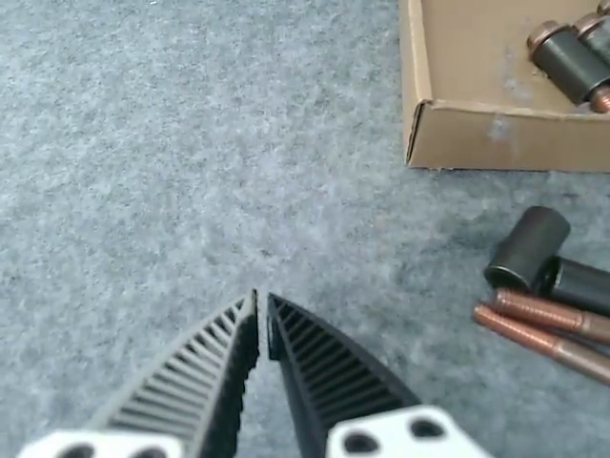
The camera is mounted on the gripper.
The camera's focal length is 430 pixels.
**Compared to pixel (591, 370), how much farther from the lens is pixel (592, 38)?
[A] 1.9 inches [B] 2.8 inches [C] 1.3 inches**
[A] 1.9 inches

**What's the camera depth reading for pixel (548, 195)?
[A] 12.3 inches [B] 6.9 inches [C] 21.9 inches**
[B] 6.9 inches

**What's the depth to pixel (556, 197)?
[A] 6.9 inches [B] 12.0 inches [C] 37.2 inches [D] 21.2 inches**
[A] 6.9 inches

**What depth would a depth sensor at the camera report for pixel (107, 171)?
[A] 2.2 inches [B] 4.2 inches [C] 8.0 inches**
[C] 8.0 inches

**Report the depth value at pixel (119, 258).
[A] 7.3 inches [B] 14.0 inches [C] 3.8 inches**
[A] 7.3 inches

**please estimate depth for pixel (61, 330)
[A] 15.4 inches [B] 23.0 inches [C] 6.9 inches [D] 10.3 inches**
[C] 6.9 inches

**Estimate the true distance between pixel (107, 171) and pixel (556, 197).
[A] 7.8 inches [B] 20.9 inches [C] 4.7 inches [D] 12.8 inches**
[A] 7.8 inches

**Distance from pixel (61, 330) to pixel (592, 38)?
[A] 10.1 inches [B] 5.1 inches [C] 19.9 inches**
[A] 10.1 inches

